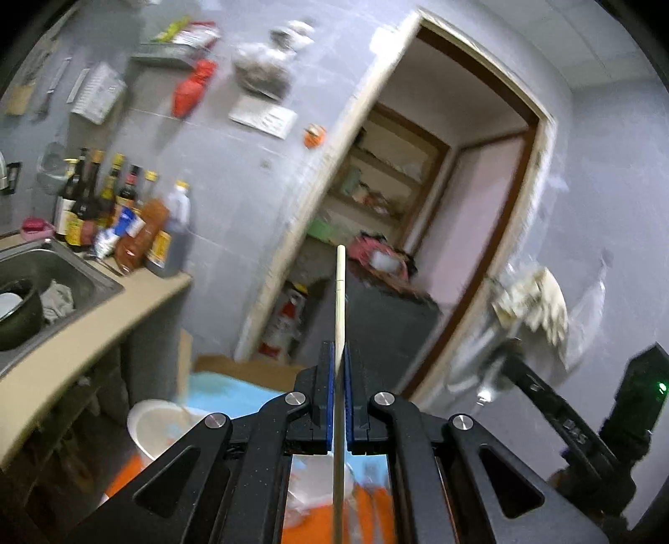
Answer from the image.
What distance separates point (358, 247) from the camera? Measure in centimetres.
180.1 cm
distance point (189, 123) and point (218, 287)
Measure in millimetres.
508 mm
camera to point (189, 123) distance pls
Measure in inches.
21.7 in
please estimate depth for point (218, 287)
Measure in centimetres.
70.1 cm
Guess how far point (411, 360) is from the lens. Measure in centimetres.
132.2 cm
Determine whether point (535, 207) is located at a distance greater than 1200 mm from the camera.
nope
